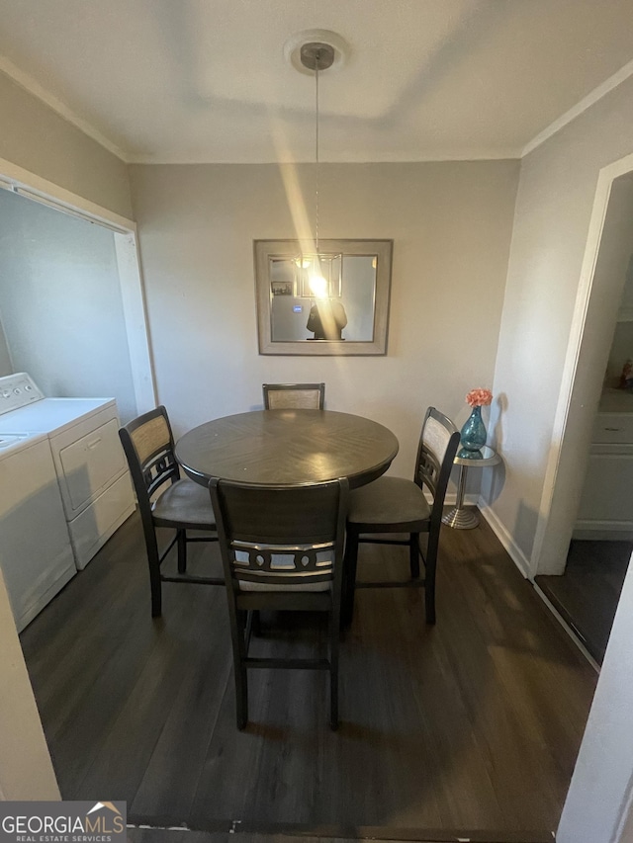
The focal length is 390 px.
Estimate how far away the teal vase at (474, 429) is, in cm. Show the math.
Edges: (475, 406), (473, 452)
True span ~ 30.7 cm
Span in pixels = sqrt((475 - 473)**2 + (452 - 406)**2) = 46 px
Distance from the camera = focal length * true span / span in pixels = 390 * 30.7 / 46 = 260.3 cm
